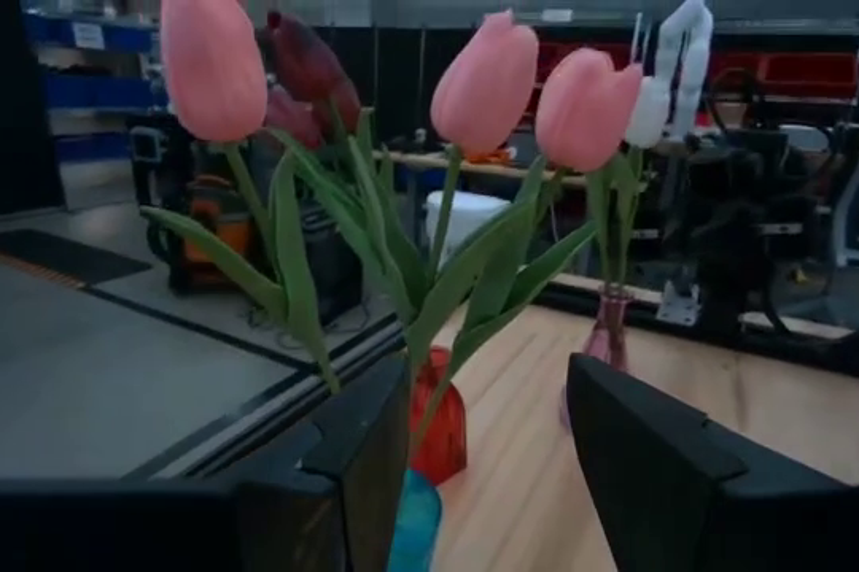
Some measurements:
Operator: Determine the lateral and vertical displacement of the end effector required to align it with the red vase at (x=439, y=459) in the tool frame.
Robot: left by 18 mm, down by 223 mm
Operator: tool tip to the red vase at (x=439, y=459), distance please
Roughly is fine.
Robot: 341 mm
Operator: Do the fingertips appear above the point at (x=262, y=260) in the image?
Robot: no
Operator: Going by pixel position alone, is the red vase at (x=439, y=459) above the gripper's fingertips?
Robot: no
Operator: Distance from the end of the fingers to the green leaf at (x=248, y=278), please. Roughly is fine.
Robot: 127 mm
